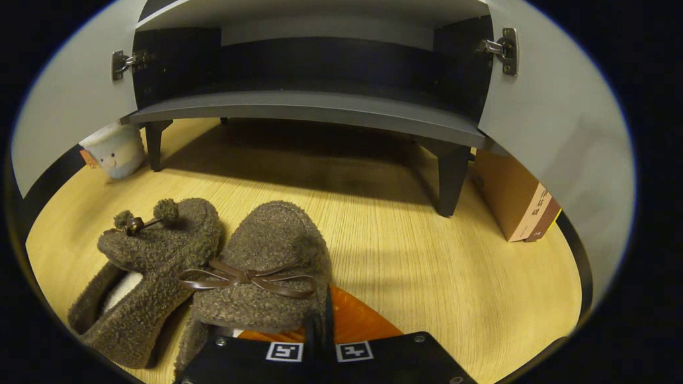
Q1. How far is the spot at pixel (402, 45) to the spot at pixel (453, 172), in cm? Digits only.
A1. 31.8

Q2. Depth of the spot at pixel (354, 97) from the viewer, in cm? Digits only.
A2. 22.4

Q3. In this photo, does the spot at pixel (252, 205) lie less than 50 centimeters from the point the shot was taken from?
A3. yes

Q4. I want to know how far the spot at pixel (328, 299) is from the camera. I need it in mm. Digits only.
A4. 114

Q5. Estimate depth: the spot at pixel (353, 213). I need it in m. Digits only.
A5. 0.255

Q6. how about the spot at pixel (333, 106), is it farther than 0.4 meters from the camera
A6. no

